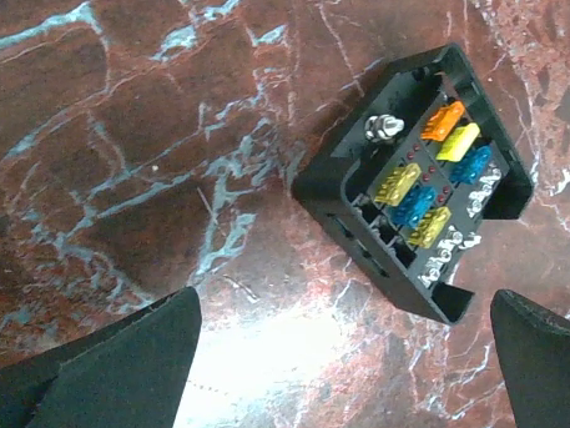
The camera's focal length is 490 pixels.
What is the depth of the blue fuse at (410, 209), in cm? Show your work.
Physical size ≈ 1.9 cm
Opposite edges: (400, 225), (426, 187)
Size in the image = sqrt((426 - 400)^2 + (225 - 187)^2) = 46 px
Distance from the camera = focal length * physical size / size in the image = 490 * 1.9 / 46 = 20.2 cm
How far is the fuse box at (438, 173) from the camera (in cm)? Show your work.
Physical size ≈ 9.0 cm
Opposite edges: (361, 267), (493, 108)
Size in the image = sqrt((493 - 361)^2 + (267 - 108)^2) = 207 px
Distance from the camera = focal length * physical size / size in the image = 490 * 9.0 / 207 = 21.3 cm
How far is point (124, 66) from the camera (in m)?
0.152
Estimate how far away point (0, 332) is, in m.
0.138
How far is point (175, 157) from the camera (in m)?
0.164
